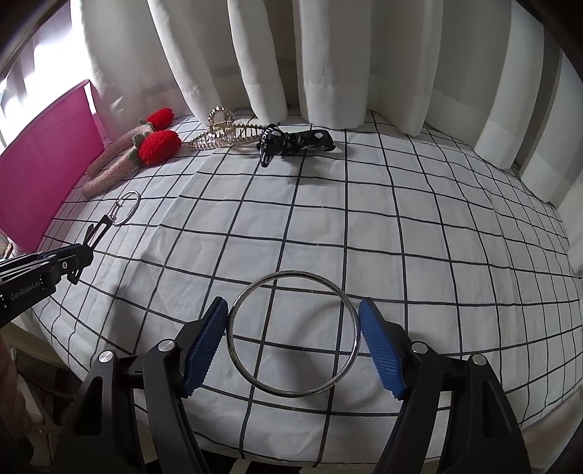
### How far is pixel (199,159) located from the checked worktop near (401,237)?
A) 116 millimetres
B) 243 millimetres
B

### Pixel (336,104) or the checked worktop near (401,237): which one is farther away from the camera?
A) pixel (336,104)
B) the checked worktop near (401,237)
A

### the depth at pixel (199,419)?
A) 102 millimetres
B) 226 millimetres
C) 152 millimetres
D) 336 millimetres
A

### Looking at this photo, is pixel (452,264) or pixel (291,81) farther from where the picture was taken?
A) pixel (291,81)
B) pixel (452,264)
A

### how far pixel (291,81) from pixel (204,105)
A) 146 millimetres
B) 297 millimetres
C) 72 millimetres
A

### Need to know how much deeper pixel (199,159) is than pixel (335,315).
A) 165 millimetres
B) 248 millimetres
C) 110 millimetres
C

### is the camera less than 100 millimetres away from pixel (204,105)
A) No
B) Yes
A

